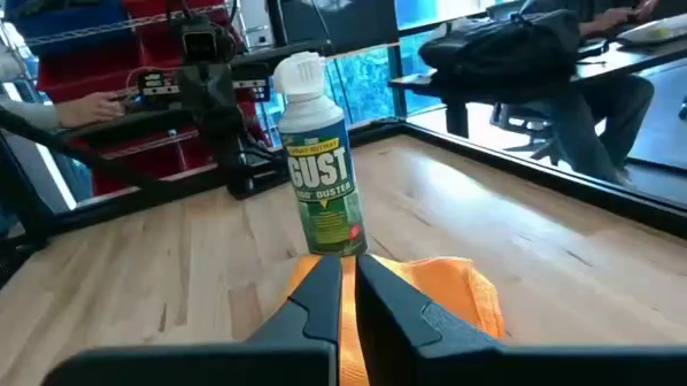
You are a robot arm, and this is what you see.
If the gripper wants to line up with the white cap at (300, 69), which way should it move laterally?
left
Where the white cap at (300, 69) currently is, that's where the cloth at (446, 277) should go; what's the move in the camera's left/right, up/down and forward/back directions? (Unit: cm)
12.4 to the left, 18.5 up, 2.8 forward
